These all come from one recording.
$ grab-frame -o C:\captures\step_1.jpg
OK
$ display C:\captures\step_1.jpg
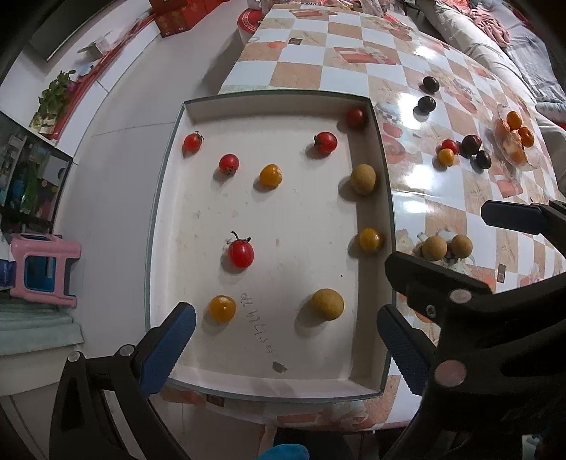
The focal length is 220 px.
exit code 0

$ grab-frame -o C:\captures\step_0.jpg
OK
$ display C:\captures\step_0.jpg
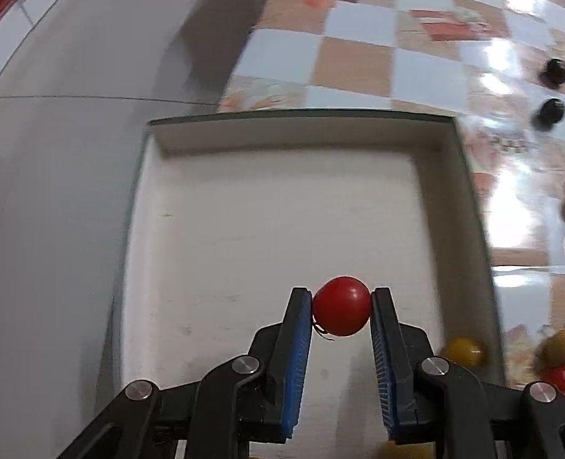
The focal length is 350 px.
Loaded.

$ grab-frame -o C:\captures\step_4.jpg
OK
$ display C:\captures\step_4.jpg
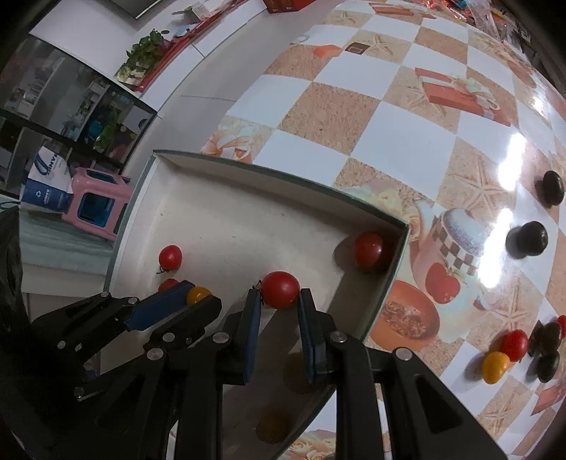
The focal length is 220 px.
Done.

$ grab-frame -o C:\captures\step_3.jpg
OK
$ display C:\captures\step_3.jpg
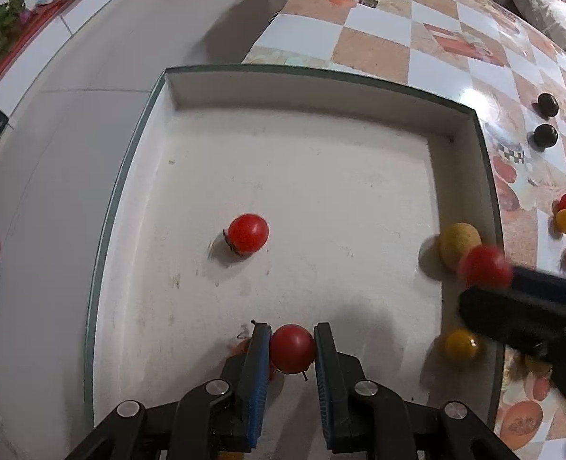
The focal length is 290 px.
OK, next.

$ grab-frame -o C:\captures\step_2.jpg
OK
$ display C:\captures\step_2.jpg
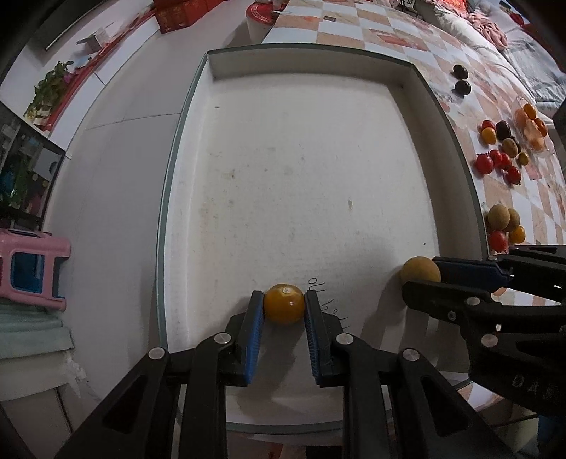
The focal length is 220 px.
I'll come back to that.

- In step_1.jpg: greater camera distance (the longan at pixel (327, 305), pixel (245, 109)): pixel (245, 109)
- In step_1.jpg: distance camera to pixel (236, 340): 180 mm
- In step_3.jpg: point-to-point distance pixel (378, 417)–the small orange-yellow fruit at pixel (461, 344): 97 mm
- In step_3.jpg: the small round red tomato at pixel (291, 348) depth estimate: 105 mm
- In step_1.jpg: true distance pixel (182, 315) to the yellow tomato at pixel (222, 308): 76 mm
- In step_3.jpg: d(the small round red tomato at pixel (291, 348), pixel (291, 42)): 233 mm
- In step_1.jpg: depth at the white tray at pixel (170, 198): 198 mm
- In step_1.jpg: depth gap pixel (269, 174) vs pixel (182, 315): 95 mm
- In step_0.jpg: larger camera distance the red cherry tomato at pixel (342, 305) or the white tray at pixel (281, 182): the white tray
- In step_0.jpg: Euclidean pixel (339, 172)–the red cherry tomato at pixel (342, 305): 135 mm
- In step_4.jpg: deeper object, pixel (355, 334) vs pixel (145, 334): pixel (145, 334)
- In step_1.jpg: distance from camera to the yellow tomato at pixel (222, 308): 167 mm
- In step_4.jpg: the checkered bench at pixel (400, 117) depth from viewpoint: 124 mm
